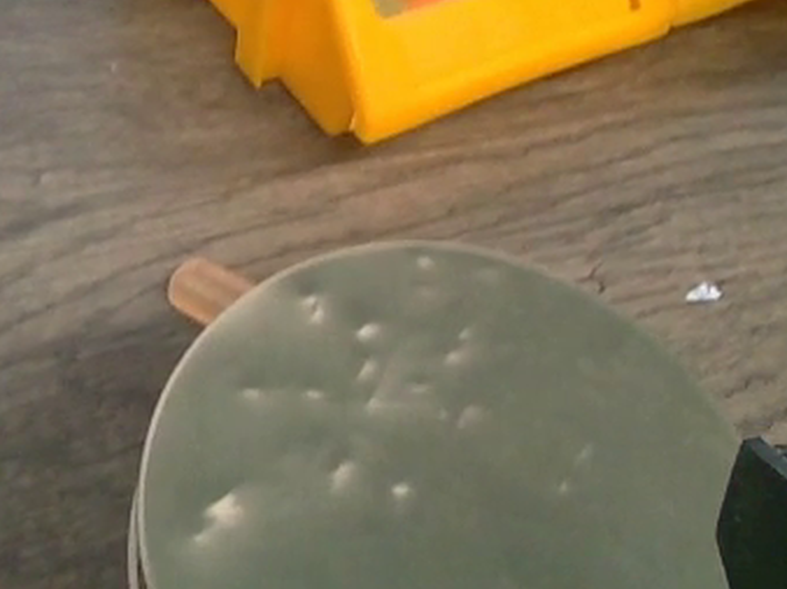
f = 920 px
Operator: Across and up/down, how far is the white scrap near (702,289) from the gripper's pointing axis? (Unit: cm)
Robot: 10.7 centimetres right, 5.8 centimetres down.
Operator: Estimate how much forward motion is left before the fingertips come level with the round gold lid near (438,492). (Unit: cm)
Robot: Roughly 1.5 centimetres.
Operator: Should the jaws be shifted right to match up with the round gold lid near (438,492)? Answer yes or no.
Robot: Yes
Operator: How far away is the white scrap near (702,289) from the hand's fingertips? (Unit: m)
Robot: 0.182 metres.
